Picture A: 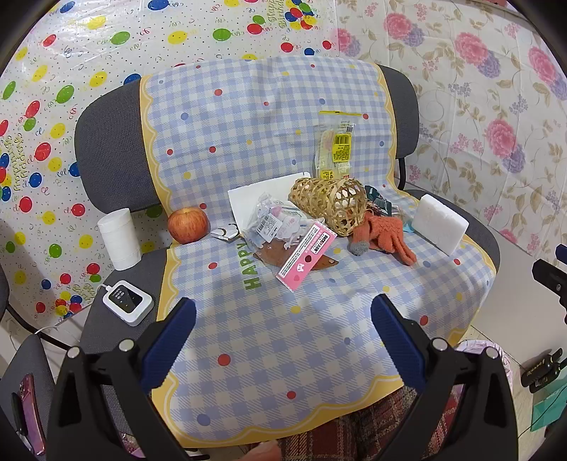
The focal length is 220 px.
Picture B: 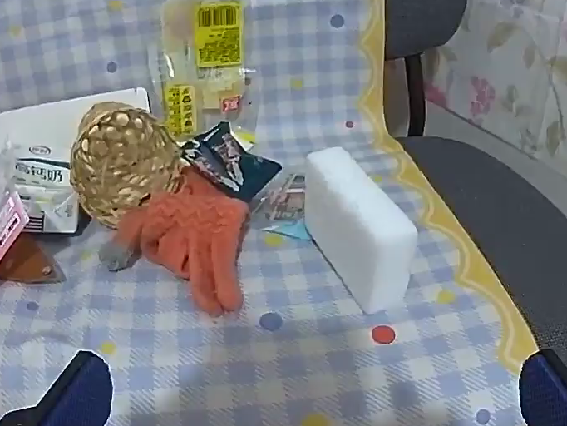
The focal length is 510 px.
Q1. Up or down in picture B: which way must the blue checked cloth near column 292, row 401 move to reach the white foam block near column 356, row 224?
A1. Up.

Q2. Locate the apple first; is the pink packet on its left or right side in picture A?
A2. Right.

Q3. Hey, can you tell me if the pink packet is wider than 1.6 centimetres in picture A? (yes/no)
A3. Yes.

